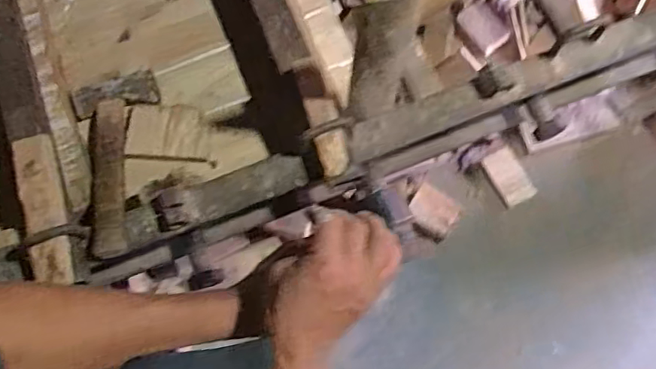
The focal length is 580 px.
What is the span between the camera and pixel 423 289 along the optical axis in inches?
60.06

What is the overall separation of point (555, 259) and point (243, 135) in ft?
3.324

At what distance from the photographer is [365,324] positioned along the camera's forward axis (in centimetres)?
147.8

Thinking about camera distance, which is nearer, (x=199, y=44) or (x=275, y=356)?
(x=275, y=356)

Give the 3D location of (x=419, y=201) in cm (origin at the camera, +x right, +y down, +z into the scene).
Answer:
(23.7, 4.4, 151.1)

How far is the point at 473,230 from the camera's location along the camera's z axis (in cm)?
156.6

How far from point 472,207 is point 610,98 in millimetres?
487

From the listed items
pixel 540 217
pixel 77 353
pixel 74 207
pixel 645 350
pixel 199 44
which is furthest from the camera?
pixel 540 217

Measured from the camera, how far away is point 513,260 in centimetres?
153.4

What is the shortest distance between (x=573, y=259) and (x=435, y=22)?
73.7 cm

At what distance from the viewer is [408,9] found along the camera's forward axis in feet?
1.793

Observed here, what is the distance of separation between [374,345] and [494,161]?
0.590 meters

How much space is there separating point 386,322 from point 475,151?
0.519m

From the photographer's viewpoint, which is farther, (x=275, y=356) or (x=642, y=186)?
(x=642, y=186)

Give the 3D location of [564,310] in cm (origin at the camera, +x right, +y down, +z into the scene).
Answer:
(59.6, 31.7, 147.1)

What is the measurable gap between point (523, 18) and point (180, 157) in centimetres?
106.5

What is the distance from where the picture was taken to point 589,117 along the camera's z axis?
62.75 inches

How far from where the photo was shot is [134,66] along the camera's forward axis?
0.900 meters

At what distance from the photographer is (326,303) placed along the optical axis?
47.7cm

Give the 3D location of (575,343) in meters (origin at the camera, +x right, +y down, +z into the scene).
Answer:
(0.608, 0.389, 1.436)

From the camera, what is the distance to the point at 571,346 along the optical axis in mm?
1434

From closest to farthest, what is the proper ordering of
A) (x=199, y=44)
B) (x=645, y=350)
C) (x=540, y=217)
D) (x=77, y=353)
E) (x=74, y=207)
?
(x=77, y=353)
(x=74, y=207)
(x=199, y=44)
(x=645, y=350)
(x=540, y=217)

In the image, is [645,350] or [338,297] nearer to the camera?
[338,297]
